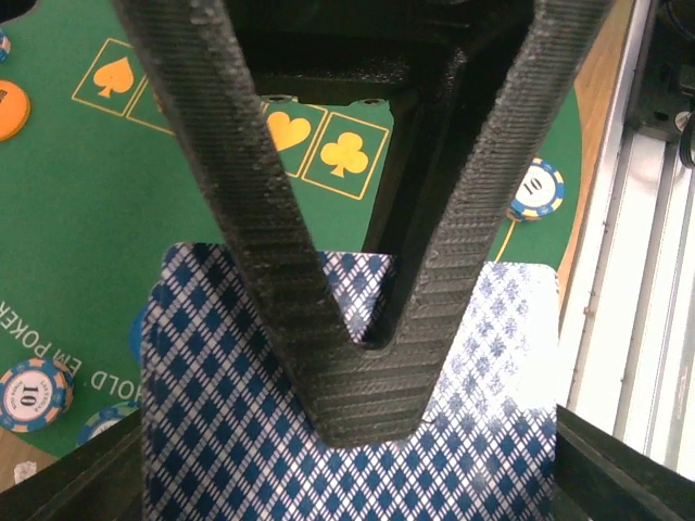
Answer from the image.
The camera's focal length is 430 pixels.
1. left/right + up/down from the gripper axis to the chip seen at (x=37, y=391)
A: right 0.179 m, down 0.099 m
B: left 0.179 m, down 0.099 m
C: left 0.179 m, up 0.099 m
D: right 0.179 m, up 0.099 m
B
